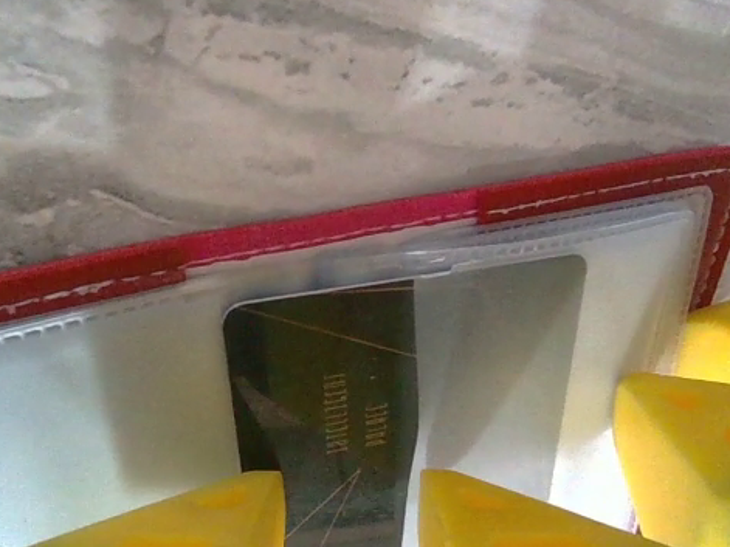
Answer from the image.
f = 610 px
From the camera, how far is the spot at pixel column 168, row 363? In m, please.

Roughly 0.08 metres from the viewpoint.

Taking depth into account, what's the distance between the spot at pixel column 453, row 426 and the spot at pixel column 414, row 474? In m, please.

Somewhere around 0.01 metres.

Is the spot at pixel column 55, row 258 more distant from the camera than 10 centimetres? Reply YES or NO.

NO

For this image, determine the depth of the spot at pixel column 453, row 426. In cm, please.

Maybe 10 centimetres.

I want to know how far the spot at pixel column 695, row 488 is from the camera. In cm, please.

Somewhere near 8 centimetres.

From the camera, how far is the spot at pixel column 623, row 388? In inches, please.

Roughly 4 inches.

